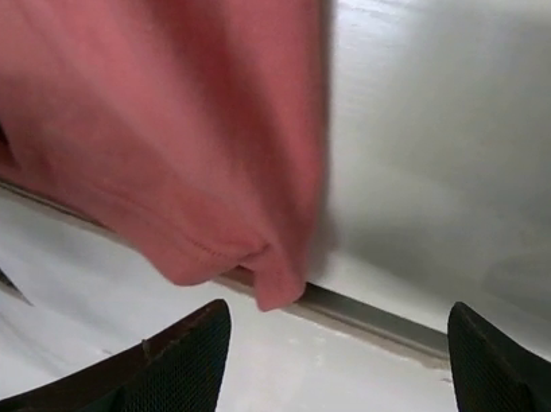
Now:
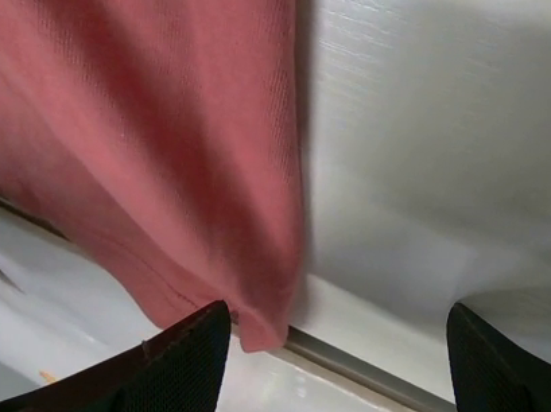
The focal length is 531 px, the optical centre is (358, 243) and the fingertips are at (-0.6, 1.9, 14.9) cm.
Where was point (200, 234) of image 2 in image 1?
[221, 145]
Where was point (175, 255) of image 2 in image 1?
[195, 175]
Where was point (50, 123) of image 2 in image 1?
[71, 57]
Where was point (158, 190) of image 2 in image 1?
[180, 90]
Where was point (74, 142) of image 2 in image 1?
[95, 70]
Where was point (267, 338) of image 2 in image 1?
[286, 287]
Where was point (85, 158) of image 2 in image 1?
[105, 88]
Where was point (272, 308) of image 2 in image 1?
[292, 241]
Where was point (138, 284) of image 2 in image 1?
[153, 244]
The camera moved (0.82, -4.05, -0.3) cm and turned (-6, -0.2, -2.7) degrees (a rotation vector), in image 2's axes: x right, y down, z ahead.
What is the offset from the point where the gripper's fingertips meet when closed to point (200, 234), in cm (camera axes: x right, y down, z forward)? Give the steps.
In image 1: (221, 145)
Lens distortion: small
Corrected for the turn = (221, 145) rotated by (6, 0.2, 2.7) degrees = (226, 80)
Shift in y = 80 − 234 = -154 px
Pixels from centre = 80 − 243 = -163 px
Depth = (focal length × move down − pixels from centre × move ahead) / shift = (531 × (-4.05) − (-163) × (-0.3)) / (-154) = (-2150.55 − 48.9) / (-154) = -2199.45 / (-154) = 14.3 cm
Right of the camera = (x − centre x) × depth / focal length = (200 − 358) × 14.3 / 531 = -4.3 cm
Down from the camera = (y − centre y) × depth / focal length = (234 − 243) × 14.3 / 531 = -0.2 cm
From the fingertips = (right, down, depth) − fingertips = (-4.3, -0.2, 14.3) − (-0.6, 1.9, 14.9) = (-3.7, -2.1, -0.6) cm
Between the fingers? no
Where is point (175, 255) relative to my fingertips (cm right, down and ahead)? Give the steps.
In image 1: (195, 175)
Lens distortion: small
Corrected for the turn = (195, 175) rotated by (6, 0.2, 2.7) degrees = (199, 110)
Shift in y = 110 − 255 = -145 px
Pixels from centre = 110 − 243 = -133 px
Depth = (focal length × move down − pixels from centre × move ahead) / shift = (531 × (-4.05) − (-133) × (-0.3)) / (-145) = (-2150.55 − 39.9) / (-145) = -2190.45 / (-145) = 15.1 cm
Right of the camera = (x − centre x) × depth / focal length = (175 − 358) × 15.1 / 531 = -5.2 cm
Down from the camera = (y − centre y) × depth / focal length = (255 − 243) × 15.1 / 531 = 0.3 cm
From the fingertips = (right, down, depth) − fingertips = (-5.2, 0.3, 15.1) − (-0.6, 1.9, 14.9) = (-4.6, -1.6, 0.2) cm
Between the fingers? maybe
